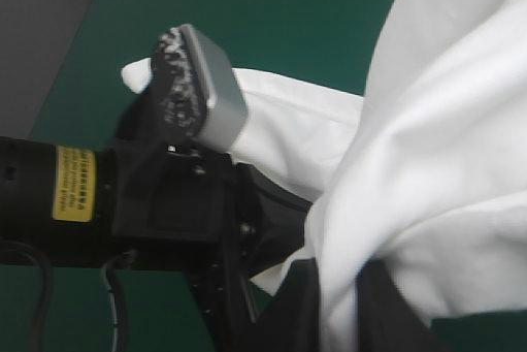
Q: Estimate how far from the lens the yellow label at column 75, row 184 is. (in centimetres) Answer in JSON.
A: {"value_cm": 22.1}
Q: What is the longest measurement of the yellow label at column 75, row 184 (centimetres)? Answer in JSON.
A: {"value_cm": 3.3}
